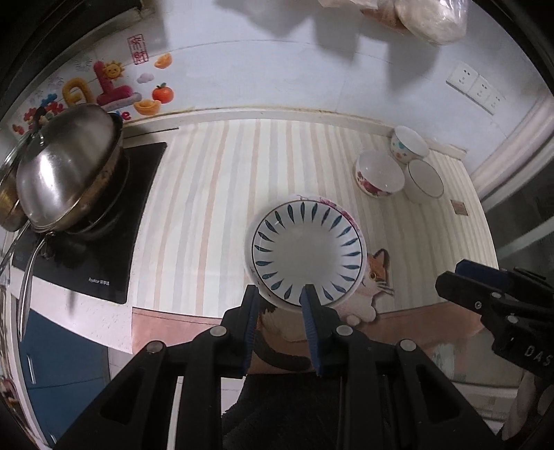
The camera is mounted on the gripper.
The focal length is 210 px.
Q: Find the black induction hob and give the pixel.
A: (x=104, y=249)
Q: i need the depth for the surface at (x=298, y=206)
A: around 37.5 cm
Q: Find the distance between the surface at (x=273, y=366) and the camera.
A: around 30.1 cm
